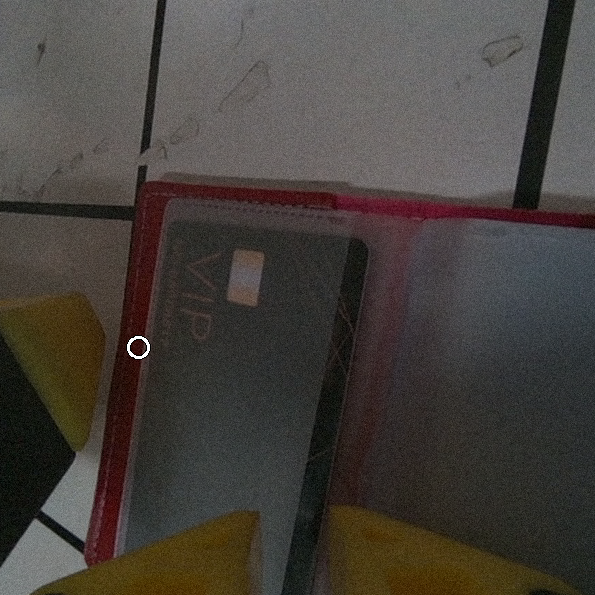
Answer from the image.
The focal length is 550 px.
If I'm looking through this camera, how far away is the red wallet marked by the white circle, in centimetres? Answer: 14.7
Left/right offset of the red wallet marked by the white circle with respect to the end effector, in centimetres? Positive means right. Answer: -4.1
